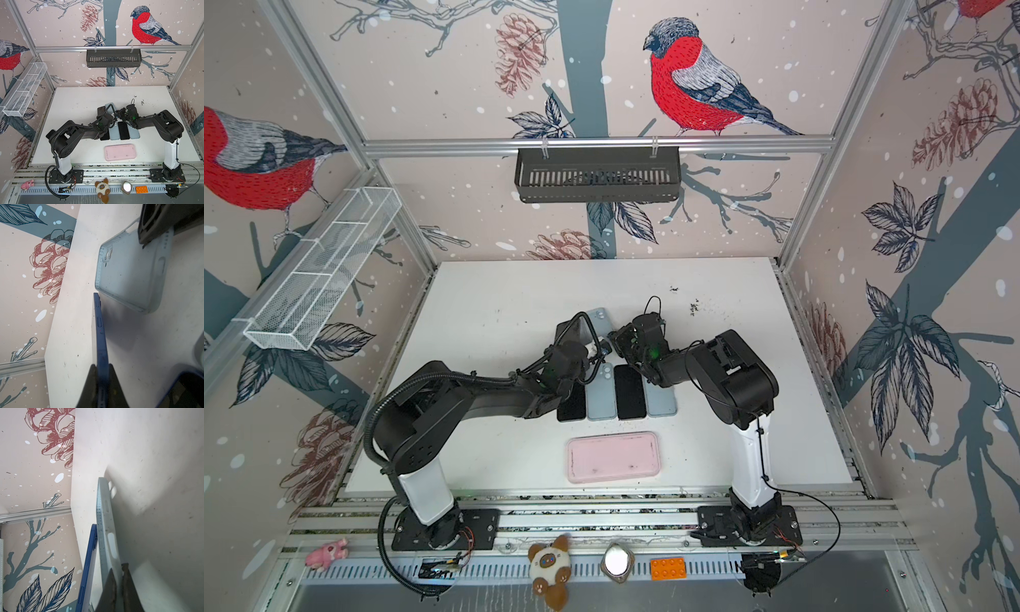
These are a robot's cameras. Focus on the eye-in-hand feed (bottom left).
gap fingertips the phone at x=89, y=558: 8.9 cm
